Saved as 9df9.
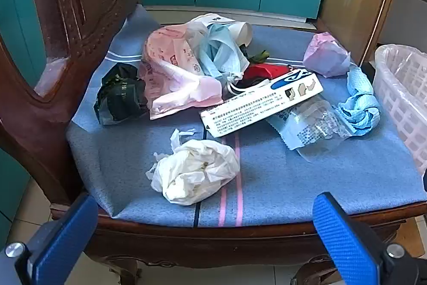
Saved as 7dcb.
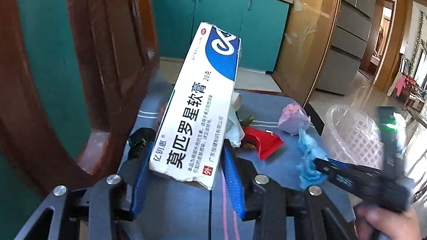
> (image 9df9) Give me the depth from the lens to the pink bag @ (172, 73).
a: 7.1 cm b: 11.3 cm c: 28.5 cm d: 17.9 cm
c
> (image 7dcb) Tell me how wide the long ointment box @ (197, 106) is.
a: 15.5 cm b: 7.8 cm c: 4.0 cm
c
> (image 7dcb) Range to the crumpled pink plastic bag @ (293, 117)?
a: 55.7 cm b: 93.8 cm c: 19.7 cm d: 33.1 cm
d
